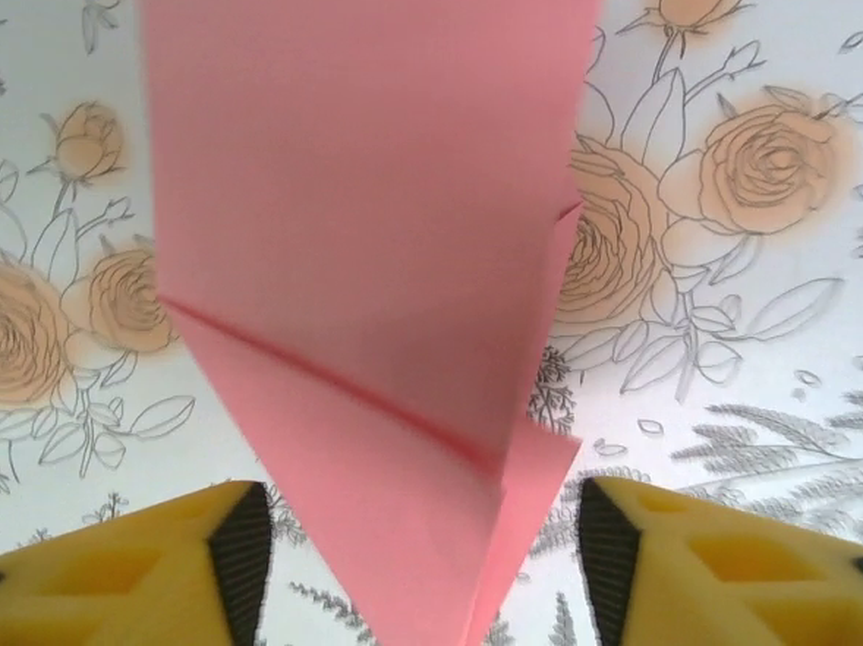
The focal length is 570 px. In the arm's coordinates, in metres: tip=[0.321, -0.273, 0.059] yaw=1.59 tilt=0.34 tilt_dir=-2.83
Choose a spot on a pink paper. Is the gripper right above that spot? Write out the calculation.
Pink paper: pixel (364, 103)
Spot straight below the gripper: (437, 433)
Offset right in the image ~ -0.015 m
Offset up in the image ~ 0.072 m
Image right, in the arm's axes = (cos(yaw), sin(yaw)) = (cos(1.59), sin(1.59)) = (-0.019, 1.000)
Image up, in the arm's axes = (-sin(yaw), cos(yaw)) = (-1.000, -0.019)
Move = offset right * image right + offset up * image up = -0.015 * (-0.019, 1.000) + 0.072 * (-1.000, -0.019) = (-0.072, -0.016) m
Goal = tip + move = (0.321, -0.273) + (-0.072, -0.016) = (0.249, -0.289) m
Length of the move = sqrt((-0.072)**2 + (-0.016)**2) = 0.074 m
Lined up (within 0.02 m)? 0.074 >= 0.02, so no
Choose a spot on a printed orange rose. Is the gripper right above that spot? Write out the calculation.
Printed orange rose: pixel (5, 327)
Spot straight below the gripper: (437, 433)
Offset right in the image ~ -0.115 m
Offset up in the image ~ 0.021 m
Image right, in the arm's axes = (cos(yaw), sin(yaw)) = (cos(1.59), sin(1.59)) = (-0.019, 1.000)
Image up, in the arm's axes = (-sin(yaw), cos(yaw)) = (-1.000, -0.019)
Move = offset right * image right + offset up * image up = -0.115 * (-0.019, 1.000) + 0.021 * (-1.000, -0.019) = (-0.019, -0.115) m
Goal = tip + move = (0.321, -0.273) + (-0.019, -0.115) = (0.302, -0.388) m
Length of the move = sqrt((-0.019)**2 + (-0.115)**2) = 0.117 m
Lined up (within 0.02 m)? 0.117 >= 0.02, so no
